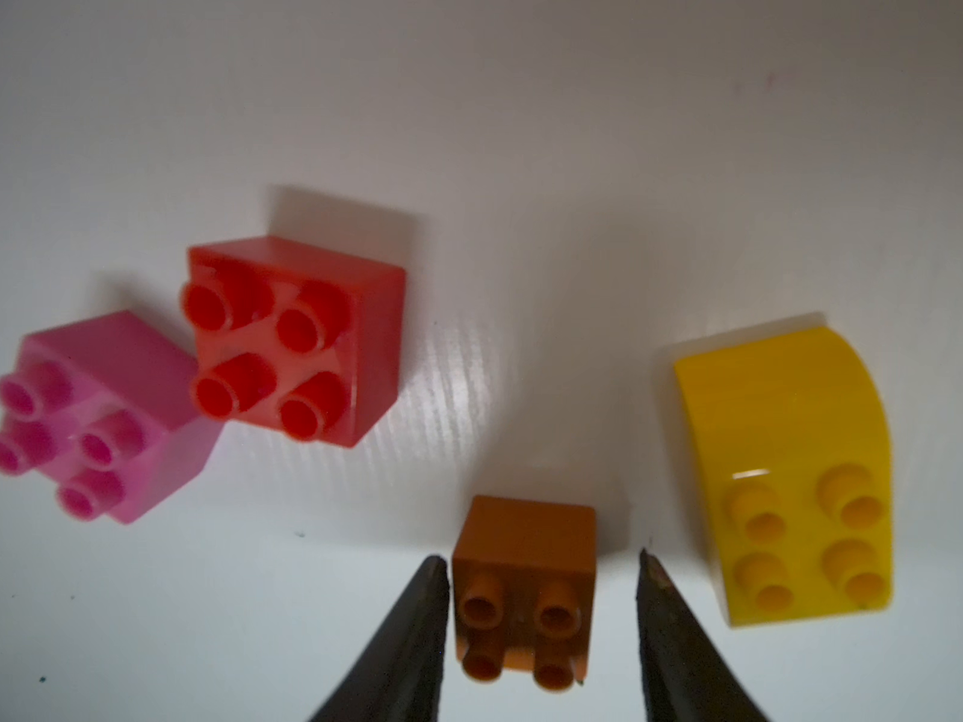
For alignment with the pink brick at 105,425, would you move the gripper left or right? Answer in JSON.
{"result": "left"}

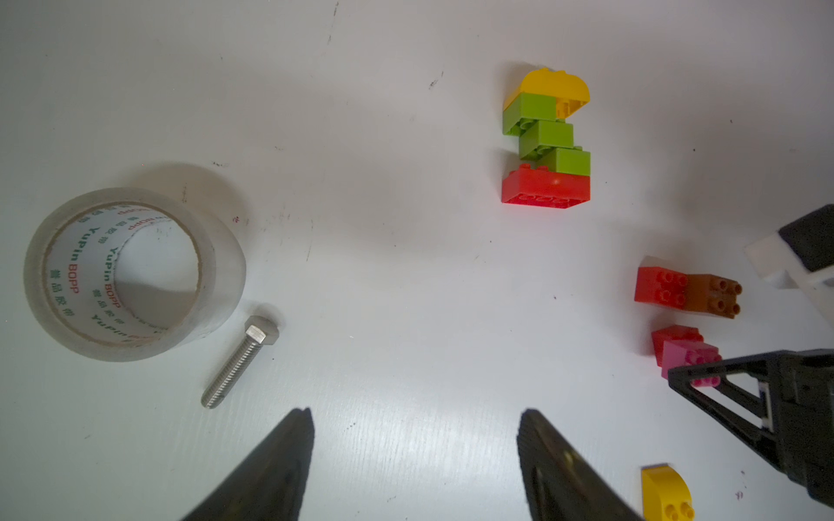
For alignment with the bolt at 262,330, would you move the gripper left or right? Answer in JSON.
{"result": "left"}

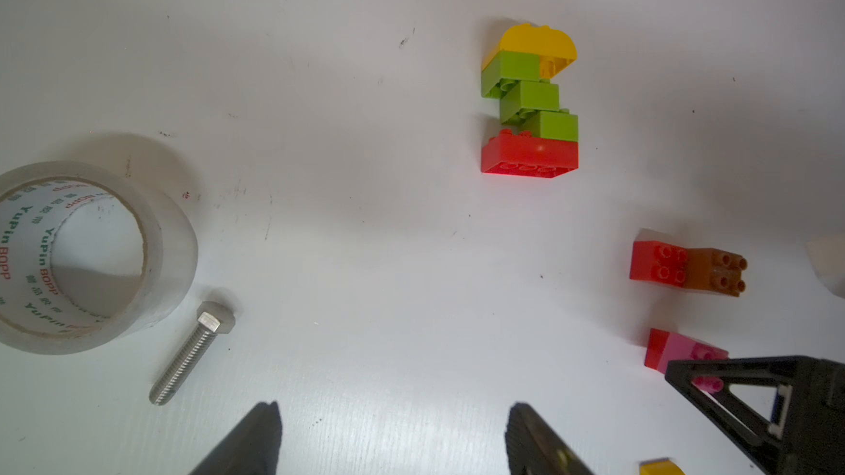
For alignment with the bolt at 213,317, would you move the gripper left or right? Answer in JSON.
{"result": "left"}

